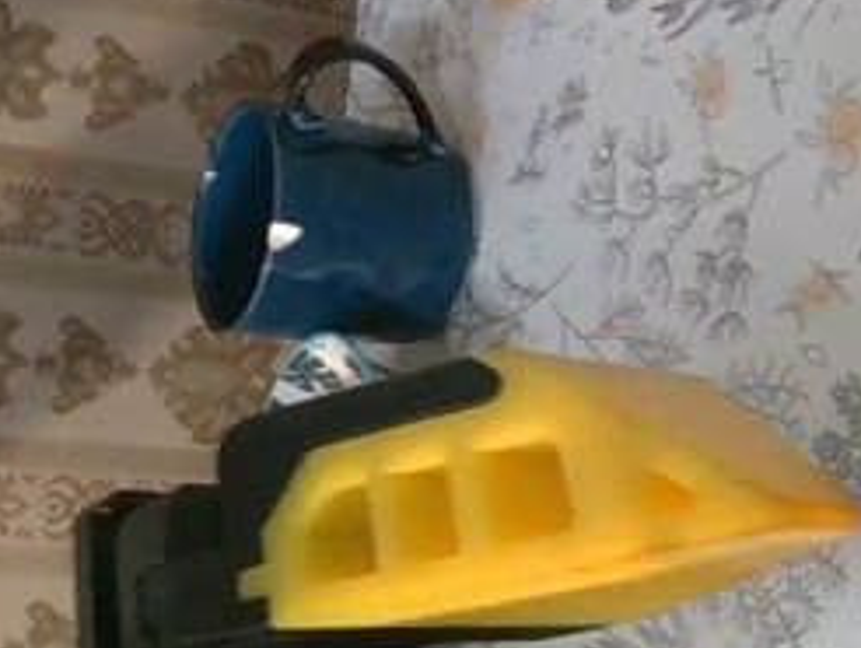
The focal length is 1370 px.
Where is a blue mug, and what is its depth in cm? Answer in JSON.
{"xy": [334, 222], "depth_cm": 48.8}
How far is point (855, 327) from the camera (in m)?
0.342
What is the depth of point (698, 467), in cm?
13.6
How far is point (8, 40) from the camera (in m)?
0.665
